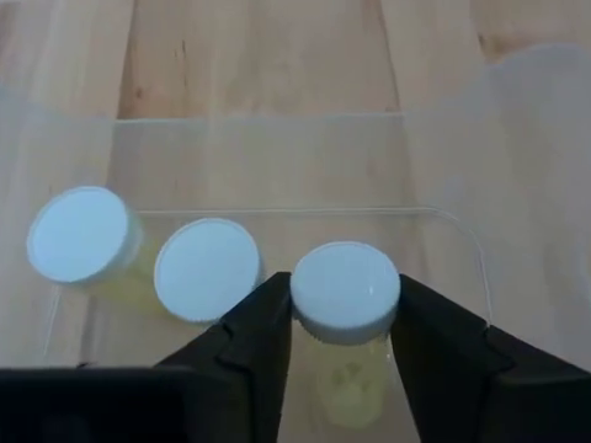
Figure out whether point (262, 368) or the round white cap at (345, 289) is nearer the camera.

Point (262, 368).

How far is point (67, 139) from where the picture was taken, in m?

Approximately 0.196 m.

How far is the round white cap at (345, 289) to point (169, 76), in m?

Approximately 0.165 m.

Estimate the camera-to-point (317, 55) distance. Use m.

Approximately 0.208 m.

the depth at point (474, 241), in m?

Approximately 0.164 m.

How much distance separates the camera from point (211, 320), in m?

Approximately 0.094 m.

